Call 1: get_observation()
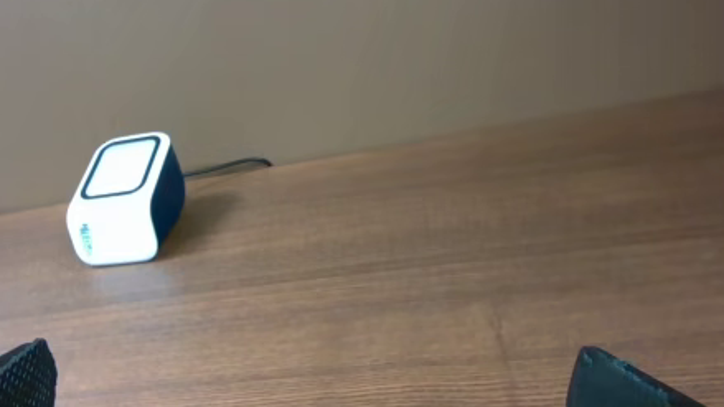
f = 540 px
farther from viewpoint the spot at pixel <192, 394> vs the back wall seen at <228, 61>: the back wall seen at <228, 61>
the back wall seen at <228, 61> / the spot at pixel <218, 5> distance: 6.0 cm
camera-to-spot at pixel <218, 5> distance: 54.0 cm
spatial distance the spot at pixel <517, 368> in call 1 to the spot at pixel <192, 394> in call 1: 20.2 cm
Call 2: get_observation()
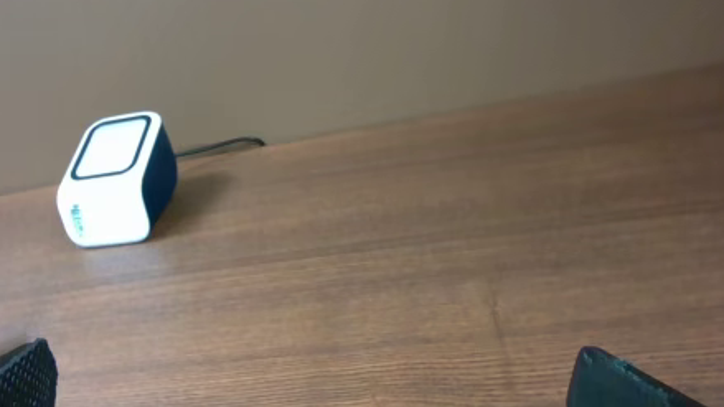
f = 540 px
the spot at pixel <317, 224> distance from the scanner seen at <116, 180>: 18.9 cm
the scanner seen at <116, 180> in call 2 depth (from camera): 46.8 cm
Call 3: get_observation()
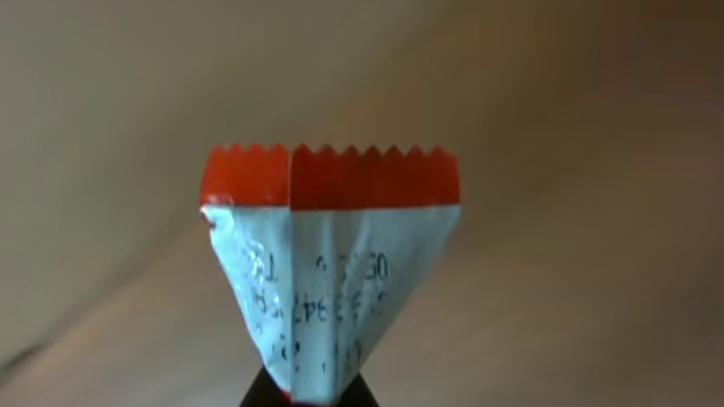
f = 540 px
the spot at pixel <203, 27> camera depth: 25.8 cm
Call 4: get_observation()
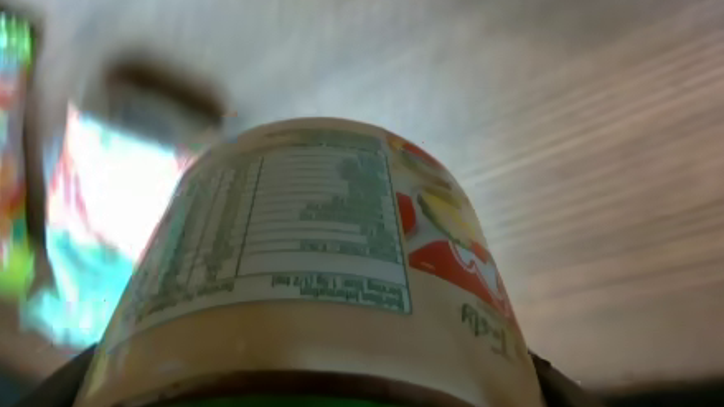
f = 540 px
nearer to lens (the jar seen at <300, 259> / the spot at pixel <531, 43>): the jar seen at <300, 259>
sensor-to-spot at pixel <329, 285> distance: 7.1 cm
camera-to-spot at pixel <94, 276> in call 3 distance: 37.7 cm
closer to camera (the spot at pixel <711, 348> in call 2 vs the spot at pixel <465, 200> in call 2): the spot at pixel <711, 348> in call 2
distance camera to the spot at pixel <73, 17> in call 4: 18.0 cm
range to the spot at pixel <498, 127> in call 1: 61.5 cm
